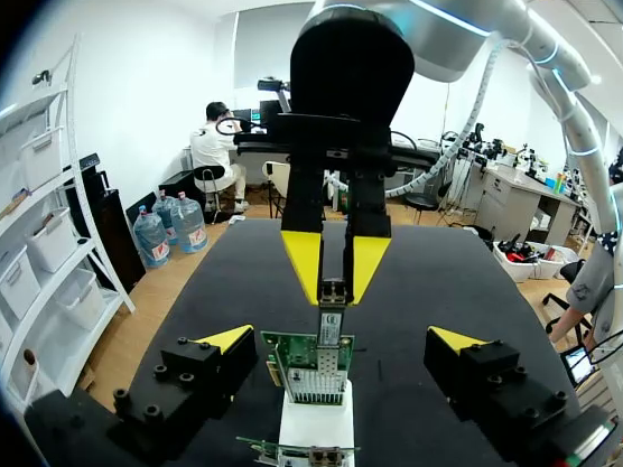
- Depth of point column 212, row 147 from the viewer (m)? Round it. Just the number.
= 1.9
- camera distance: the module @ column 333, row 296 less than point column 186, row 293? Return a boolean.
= true
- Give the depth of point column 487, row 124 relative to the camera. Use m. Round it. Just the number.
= 2.1
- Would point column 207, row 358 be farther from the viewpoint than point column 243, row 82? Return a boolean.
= false
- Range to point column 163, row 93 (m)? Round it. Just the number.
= 1.8
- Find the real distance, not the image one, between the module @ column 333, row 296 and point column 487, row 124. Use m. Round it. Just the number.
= 3.3
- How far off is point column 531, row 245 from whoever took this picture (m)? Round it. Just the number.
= 1.4
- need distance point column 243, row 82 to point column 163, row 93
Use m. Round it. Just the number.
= 1.1
